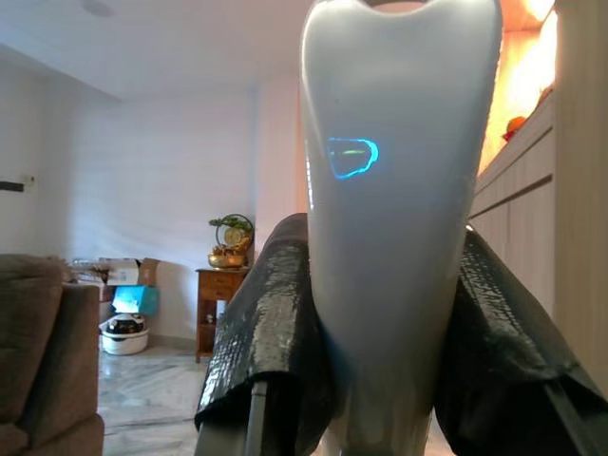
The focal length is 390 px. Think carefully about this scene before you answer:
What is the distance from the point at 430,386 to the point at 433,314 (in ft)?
0.05

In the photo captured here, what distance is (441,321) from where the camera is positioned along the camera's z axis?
6.0cm

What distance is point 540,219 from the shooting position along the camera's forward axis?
0.86 metres

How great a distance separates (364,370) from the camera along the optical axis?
61mm

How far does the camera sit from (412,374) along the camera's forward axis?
0.203 ft

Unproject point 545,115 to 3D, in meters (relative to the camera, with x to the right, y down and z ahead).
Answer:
(0.537, -0.239, 0.861)

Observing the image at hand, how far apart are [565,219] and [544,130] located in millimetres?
221

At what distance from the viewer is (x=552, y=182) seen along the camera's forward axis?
0.81 metres

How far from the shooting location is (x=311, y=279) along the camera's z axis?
61mm

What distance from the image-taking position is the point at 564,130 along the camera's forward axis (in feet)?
2.61

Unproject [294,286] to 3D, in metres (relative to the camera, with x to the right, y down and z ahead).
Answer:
(-0.002, 0.010, 0.061)

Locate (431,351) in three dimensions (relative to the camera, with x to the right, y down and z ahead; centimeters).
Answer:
(2.0, 2.1, 6.2)

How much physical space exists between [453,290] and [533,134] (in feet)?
3.36

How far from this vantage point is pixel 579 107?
796 mm

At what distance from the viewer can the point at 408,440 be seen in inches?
2.68
